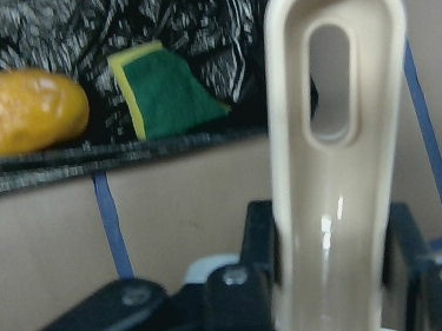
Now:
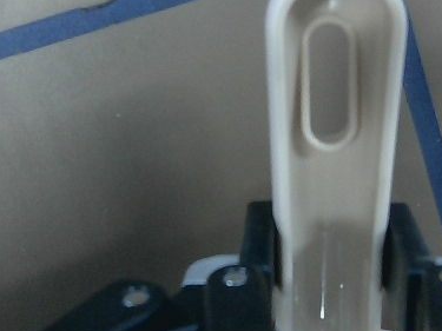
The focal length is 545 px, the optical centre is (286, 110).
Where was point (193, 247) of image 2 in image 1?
out of view
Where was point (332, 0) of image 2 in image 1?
moved
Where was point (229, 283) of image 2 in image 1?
on the gripper
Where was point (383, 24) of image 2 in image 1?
moved
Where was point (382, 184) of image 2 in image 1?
moved
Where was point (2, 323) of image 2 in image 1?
out of view
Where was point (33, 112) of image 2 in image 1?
out of view
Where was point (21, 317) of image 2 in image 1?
out of view
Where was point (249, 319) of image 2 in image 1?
on the gripper
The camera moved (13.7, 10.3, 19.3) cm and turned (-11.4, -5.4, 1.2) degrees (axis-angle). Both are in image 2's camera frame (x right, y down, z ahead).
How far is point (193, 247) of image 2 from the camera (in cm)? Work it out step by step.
In image 1: out of view, so can't triangulate
Depth ~ 22.3 cm
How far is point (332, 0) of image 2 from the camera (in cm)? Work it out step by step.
In image 1: it moved, so can't triangulate
Depth ~ 13.5 cm
